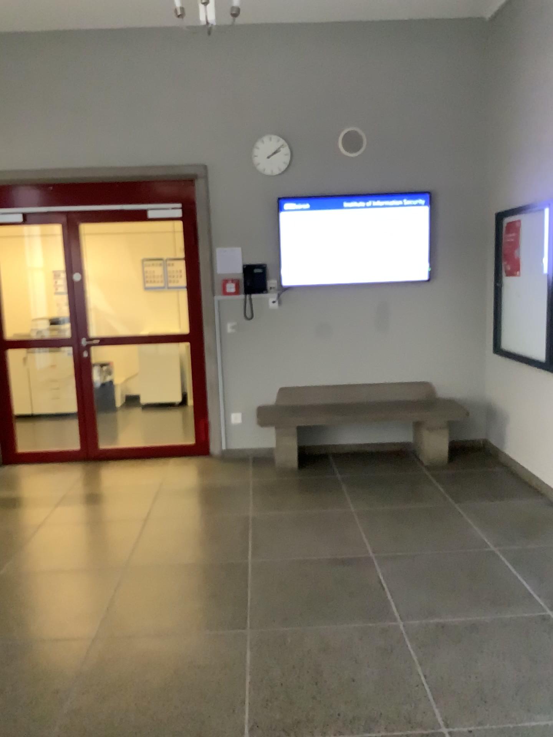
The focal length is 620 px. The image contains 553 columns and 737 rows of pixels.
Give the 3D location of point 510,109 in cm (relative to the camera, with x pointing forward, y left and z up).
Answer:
(471, -179, 191)

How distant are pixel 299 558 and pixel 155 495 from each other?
4.84 ft

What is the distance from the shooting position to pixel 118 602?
3061mm

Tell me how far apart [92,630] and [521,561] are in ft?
7.29

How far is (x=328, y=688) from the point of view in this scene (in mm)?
2396

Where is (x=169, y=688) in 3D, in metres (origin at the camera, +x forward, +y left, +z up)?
(2.42, 0.41, -1.28)

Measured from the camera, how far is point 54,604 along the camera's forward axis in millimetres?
3061

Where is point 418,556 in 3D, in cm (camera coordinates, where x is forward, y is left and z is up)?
(344, -79, -109)

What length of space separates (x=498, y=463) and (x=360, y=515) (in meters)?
1.37

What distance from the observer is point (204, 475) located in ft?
16.3

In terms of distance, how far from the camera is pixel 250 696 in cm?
237

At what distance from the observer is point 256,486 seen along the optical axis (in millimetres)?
4660

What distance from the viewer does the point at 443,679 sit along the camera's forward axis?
95.0 inches

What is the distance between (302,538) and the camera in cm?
372

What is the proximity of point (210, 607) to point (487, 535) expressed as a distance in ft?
5.60

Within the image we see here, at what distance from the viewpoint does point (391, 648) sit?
2.62m
